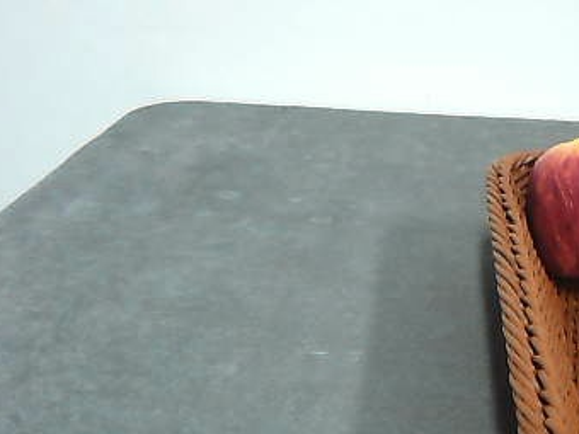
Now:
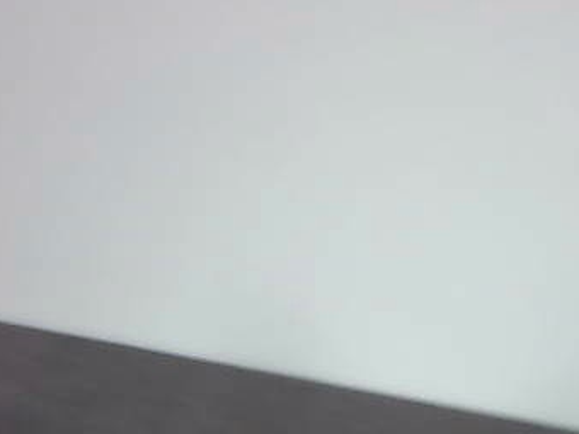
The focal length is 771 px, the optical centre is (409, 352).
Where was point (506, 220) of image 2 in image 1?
out of view
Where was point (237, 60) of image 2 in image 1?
out of view
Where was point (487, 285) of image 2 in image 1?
out of view
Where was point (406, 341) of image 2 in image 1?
out of view
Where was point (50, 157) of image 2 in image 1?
out of view
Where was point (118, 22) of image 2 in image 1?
out of view
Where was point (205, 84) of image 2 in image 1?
out of view
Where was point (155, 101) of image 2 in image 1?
out of view
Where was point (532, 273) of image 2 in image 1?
out of view
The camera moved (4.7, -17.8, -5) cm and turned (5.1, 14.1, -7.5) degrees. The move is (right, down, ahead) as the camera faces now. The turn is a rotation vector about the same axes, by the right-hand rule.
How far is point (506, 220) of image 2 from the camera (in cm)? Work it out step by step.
In image 1: out of view, so can't triangulate
Depth ≈ 71.3 cm
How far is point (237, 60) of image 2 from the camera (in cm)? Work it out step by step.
In image 1: out of view, so can't triangulate
Depth ≈ 62.6 cm
